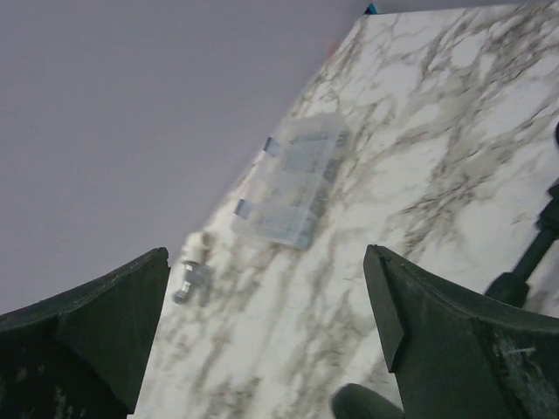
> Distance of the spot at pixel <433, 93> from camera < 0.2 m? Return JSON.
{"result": false}
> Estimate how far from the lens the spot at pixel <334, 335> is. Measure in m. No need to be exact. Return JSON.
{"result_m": 0.38}
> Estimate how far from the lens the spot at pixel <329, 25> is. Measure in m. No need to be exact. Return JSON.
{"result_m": 0.64}
